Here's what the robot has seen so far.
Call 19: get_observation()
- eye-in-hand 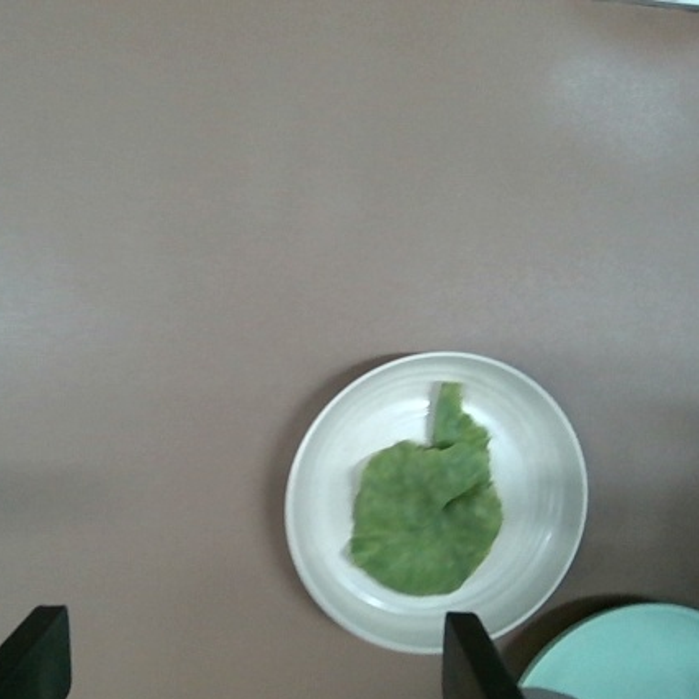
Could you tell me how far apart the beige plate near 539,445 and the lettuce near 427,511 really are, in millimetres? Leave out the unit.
86
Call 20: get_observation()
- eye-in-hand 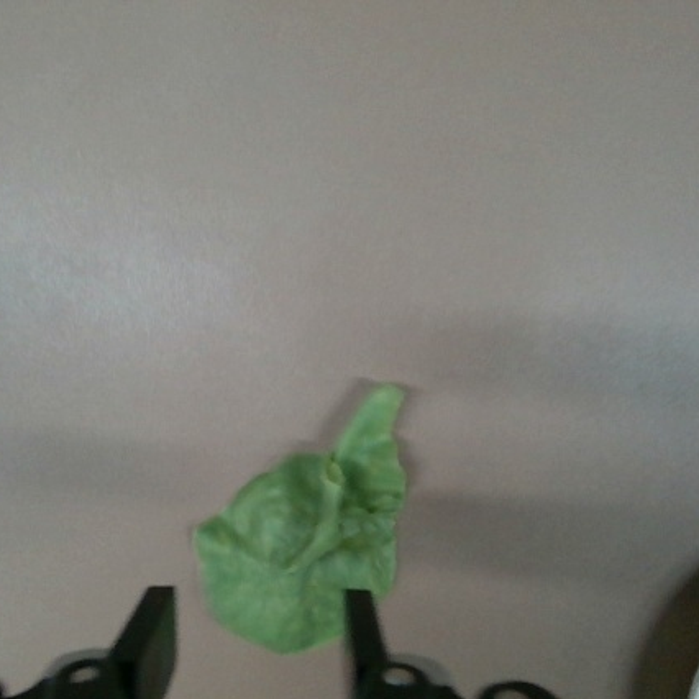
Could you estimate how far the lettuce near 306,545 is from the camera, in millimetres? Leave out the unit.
305
